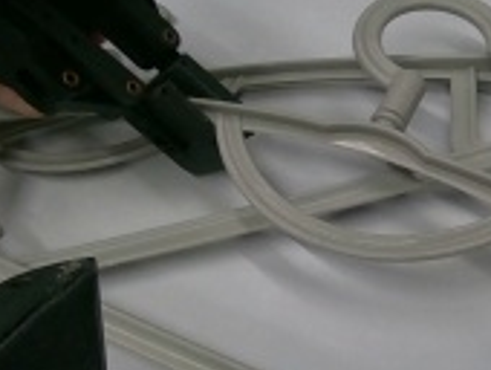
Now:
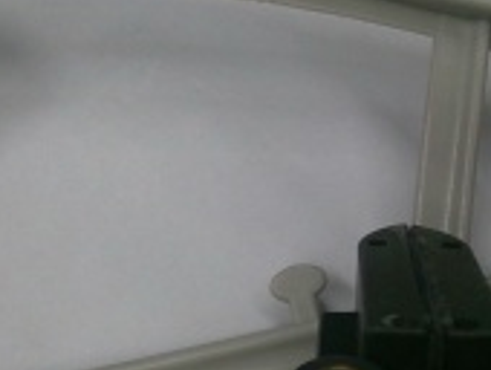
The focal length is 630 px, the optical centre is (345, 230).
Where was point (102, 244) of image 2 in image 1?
[295, 168]
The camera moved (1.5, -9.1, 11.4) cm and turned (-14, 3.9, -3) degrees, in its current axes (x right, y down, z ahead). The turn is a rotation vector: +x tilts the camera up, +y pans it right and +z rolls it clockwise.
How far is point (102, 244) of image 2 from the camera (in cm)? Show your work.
In image 1: (295, 168)
Lens distortion: small
Corrected for the turn = (295, 168) rotated by (14, -3.9, 3) degrees = (255, 0)
Shift in y = 0 - 244 = -244 px
Pixels from centre = 0 - 230 = -230 px
Depth = (focal length · move down - pixels from centre · move ahead) / shift = (630 · (-9.1) - (-230) · 11.4) / (-244) = (-5733 - (-2622)) / (-244) = -3111 / (-244) = 12.8 cm
